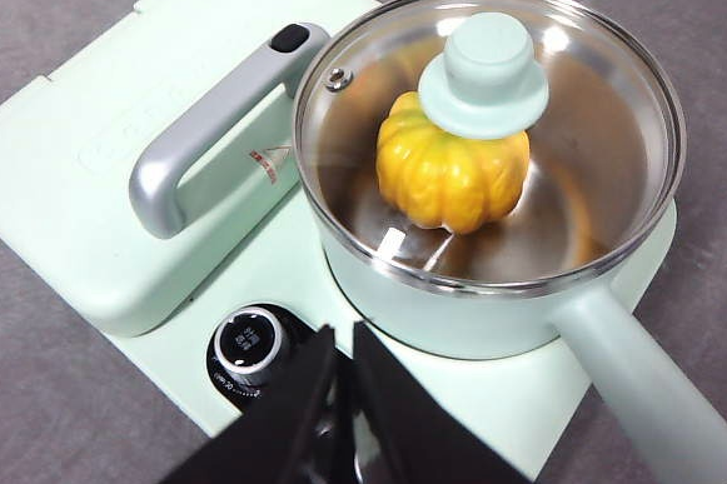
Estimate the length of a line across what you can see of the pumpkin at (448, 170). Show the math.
Real span ≈ 7.7 cm
Opposite edges: (376, 144), (520, 196)
Span in pixels = √((520 − 376)² + (196 − 144)²) = 153 px
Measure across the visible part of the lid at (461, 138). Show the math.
Real span ≈ 15.4 cm
Opposite edges: (294, 135), (683, 142)
Span in pixels = √((683 − 294)² + (142 − 135)²) = 389 px
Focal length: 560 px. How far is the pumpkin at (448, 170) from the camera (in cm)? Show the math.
Distance = focal length × real span / span in pixels = 560 × 7.7 / 153 = 28.2 cm
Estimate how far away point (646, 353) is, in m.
0.204
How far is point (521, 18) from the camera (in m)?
0.265
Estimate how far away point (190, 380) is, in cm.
28.0
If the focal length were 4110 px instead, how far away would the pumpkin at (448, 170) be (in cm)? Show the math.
Distance = focal length × real span / span in pixels = 4110 × 7.7 / 153 = 206.8 cm
